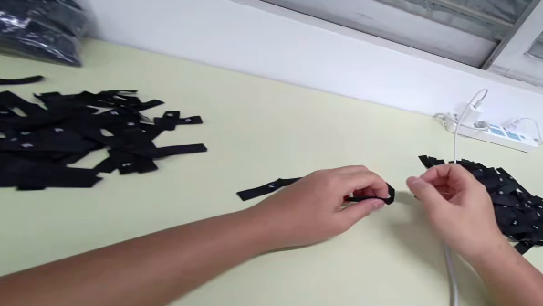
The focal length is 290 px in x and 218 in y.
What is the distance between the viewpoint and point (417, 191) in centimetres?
26.0

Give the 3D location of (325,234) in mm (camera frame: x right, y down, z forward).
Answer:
(44, 96, 263)

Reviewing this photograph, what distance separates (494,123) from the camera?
55.3 cm

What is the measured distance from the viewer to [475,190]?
23.3cm

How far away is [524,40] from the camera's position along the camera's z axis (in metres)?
0.46

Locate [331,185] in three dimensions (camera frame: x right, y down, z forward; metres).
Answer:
(0.049, 0.038, 0.262)

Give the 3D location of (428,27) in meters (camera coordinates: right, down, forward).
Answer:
(0.304, -0.350, 0.543)

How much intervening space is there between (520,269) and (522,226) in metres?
0.17

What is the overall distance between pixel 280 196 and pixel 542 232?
1.181 ft

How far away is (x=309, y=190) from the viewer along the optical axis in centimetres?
26.5

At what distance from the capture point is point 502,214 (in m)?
0.31

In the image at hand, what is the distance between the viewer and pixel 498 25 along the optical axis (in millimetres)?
584

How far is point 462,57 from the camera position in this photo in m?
0.56

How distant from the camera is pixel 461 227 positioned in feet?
0.71
